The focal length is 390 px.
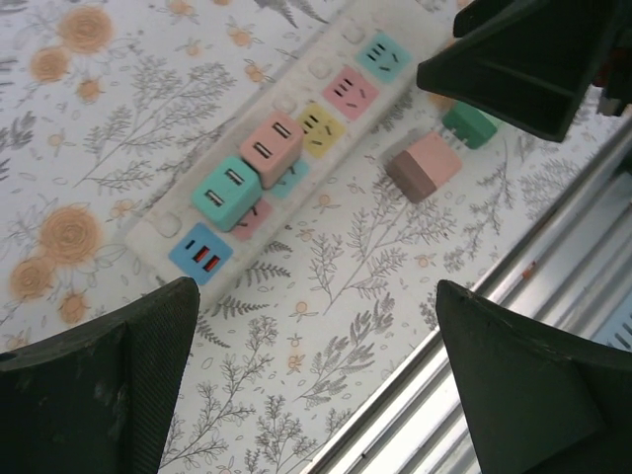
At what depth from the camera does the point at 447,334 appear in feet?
0.443

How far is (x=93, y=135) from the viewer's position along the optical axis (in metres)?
0.309

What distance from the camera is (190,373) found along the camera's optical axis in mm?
293

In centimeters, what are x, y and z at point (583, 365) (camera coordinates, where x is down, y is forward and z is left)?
(2.2, 6.7, -4.7)

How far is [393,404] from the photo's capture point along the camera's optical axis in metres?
0.305

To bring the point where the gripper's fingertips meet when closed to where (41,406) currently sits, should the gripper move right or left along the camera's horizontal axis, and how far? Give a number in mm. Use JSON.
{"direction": "left", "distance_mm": 48}

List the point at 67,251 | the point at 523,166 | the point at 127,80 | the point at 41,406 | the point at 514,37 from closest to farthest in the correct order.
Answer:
the point at 41,406, the point at 514,37, the point at 67,251, the point at 127,80, the point at 523,166

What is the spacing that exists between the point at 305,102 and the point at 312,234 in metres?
0.104

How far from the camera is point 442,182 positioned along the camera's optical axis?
30.4 centimetres

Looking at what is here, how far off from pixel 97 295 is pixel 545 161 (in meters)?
0.393

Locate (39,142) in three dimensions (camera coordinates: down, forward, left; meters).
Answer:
(-0.076, 0.305, 0.218)

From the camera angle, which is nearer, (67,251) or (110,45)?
(67,251)

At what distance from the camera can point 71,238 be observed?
298 millimetres

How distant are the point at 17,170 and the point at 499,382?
1.170 feet

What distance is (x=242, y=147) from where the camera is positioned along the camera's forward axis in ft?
0.794

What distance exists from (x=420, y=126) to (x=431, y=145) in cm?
3.8

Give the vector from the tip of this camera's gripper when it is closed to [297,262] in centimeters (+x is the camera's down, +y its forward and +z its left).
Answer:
(0.1, 16.2, 1.3)

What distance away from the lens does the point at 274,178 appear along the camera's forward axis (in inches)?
10.36

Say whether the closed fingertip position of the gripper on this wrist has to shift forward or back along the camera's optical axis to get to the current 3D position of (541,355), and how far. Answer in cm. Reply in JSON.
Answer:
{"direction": "back", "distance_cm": 7.1}

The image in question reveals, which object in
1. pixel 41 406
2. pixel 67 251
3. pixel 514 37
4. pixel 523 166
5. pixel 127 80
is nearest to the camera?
pixel 41 406

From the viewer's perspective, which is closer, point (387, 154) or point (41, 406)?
point (41, 406)

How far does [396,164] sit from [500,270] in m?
0.128

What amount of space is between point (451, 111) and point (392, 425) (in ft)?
0.849

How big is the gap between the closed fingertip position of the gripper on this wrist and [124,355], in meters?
0.074

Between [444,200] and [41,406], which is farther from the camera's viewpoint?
[444,200]

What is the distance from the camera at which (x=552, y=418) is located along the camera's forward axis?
7.5 cm

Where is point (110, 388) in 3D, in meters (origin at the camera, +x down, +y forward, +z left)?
(0.034, 0.087, 0.046)
